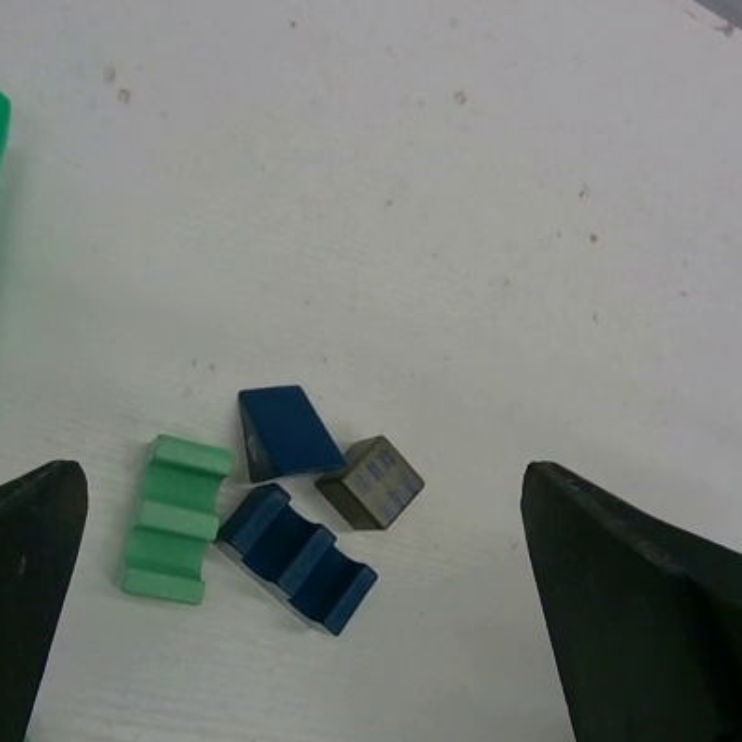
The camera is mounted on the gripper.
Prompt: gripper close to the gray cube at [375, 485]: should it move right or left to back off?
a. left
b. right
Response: a.

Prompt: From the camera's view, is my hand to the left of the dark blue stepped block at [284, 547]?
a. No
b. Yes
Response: a.

